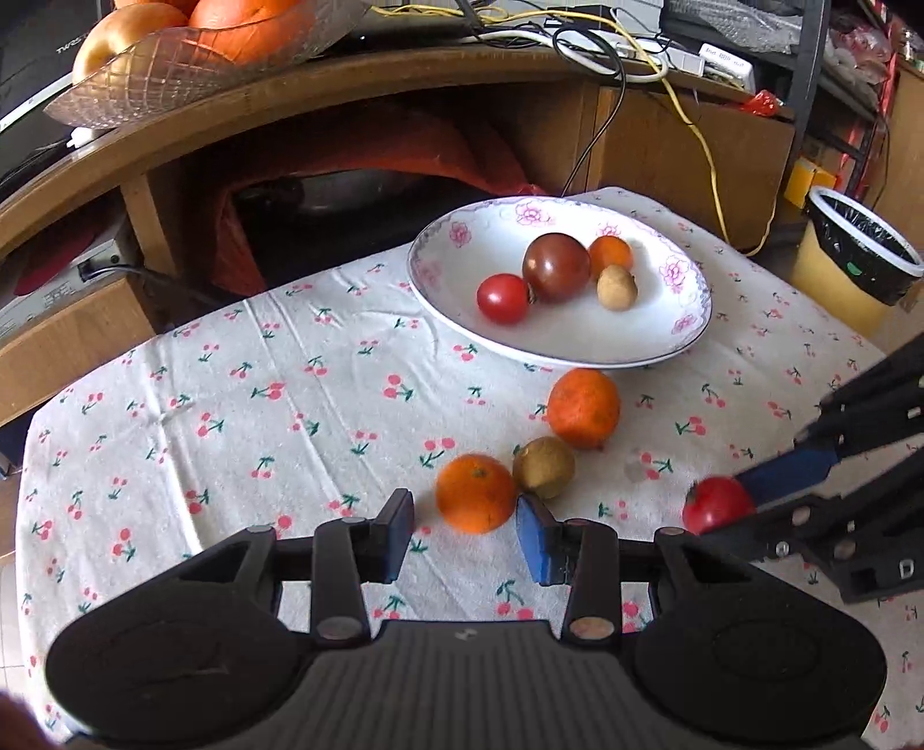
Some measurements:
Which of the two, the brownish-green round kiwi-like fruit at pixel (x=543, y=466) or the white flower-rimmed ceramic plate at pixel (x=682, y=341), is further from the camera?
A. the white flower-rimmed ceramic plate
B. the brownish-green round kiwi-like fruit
A. the white flower-rimmed ceramic plate
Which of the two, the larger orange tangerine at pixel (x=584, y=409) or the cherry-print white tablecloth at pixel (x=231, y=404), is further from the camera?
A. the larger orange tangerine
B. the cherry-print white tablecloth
B. the cherry-print white tablecloth
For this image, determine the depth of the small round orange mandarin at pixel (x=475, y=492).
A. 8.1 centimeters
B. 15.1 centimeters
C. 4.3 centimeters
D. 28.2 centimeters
B. 15.1 centimeters
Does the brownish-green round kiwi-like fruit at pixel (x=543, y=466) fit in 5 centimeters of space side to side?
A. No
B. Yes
B. Yes
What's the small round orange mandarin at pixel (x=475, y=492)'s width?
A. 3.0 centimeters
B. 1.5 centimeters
A. 3.0 centimeters
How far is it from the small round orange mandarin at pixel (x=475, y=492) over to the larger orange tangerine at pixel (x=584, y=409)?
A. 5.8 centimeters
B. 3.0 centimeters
A. 5.8 centimeters
